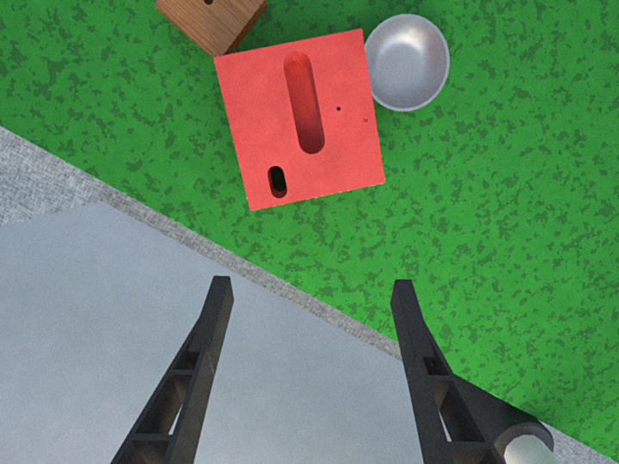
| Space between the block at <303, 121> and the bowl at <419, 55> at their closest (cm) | 0.5 |
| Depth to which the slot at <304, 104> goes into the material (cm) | 3.2 |
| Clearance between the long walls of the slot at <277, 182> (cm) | 1.6 |
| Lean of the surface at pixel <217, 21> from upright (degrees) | 90 |
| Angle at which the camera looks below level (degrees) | 77 |
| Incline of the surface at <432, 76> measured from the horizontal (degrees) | 48 |
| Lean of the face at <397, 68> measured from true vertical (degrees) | 90 |
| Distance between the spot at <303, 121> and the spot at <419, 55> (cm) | 15.0 |
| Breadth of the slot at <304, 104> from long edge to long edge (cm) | 2.5 |
